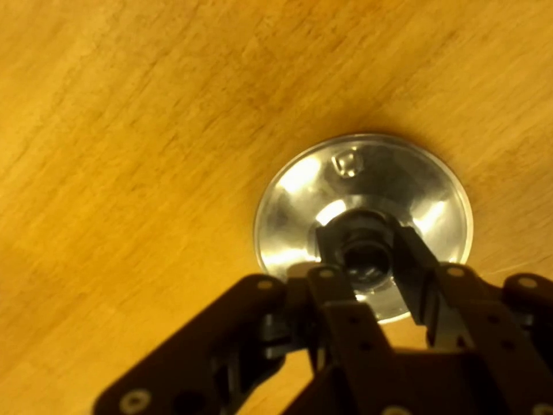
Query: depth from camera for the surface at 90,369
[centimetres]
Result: 24.8
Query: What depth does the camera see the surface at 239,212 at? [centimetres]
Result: 19.6
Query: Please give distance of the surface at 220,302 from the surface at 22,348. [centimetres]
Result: 19.3
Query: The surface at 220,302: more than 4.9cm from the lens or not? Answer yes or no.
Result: Yes.
